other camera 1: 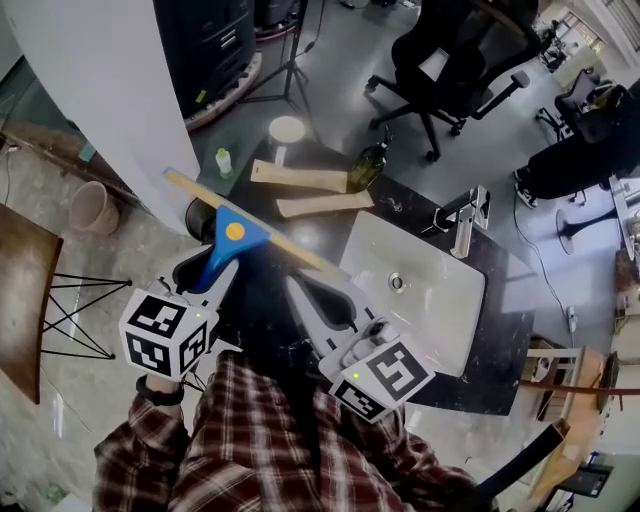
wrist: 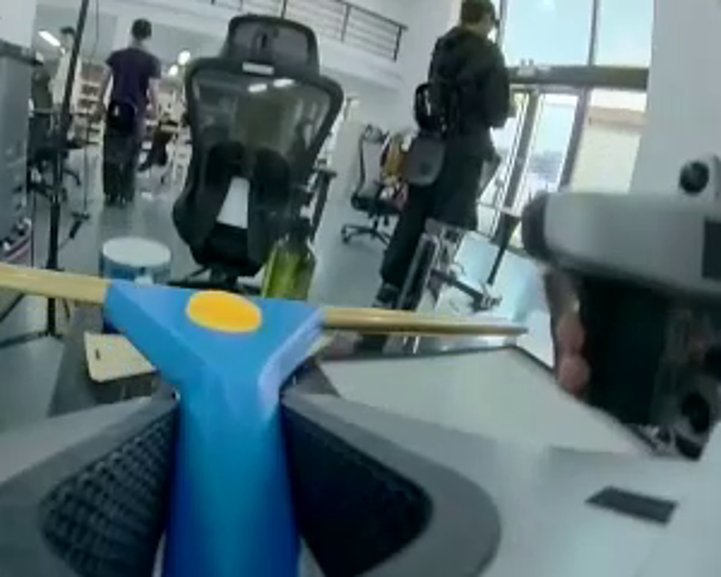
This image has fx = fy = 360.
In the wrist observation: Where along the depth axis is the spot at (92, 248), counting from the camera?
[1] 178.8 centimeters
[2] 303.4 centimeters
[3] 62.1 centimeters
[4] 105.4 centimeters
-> [1]
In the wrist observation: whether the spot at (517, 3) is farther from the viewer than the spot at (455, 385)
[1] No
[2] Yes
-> [2]
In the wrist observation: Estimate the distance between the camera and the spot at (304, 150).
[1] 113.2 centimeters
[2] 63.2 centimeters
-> [1]
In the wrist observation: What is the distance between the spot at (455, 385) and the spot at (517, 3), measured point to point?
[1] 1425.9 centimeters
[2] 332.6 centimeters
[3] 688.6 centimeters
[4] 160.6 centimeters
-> [3]
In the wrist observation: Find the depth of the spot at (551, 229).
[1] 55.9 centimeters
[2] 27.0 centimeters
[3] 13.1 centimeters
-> [3]
